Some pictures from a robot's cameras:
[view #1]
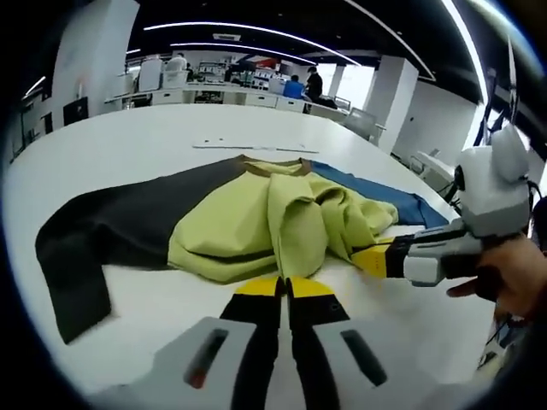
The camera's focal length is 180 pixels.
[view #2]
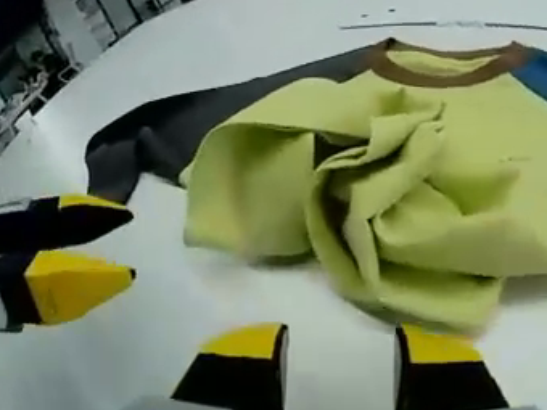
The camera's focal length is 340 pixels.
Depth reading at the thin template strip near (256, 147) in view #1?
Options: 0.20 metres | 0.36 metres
0.36 metres

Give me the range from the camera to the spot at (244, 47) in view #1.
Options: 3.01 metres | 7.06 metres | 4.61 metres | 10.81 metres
4.61 metres

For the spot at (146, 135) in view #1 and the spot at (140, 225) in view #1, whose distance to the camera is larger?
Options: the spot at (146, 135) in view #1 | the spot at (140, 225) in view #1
the spot at (146, 135) in view #1

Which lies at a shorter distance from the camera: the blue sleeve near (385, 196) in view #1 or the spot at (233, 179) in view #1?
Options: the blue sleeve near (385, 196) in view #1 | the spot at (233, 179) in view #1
the spot at (233, 179) in view #1

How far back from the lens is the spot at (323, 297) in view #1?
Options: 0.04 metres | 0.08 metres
0.08 metres

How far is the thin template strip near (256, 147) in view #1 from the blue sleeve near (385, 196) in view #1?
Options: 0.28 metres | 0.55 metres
0.28 metres

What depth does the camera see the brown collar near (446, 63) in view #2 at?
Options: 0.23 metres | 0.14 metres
0.23 metres

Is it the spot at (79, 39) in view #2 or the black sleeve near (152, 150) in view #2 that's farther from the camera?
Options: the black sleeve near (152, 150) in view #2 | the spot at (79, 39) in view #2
the spot at (79, 39) in view #2

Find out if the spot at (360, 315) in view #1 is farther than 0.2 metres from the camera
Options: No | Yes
No

